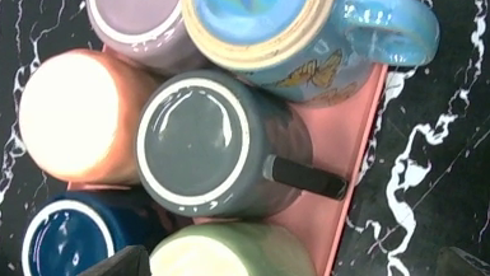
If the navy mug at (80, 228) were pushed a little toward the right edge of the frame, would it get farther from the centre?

no

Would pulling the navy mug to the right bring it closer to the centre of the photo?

yes

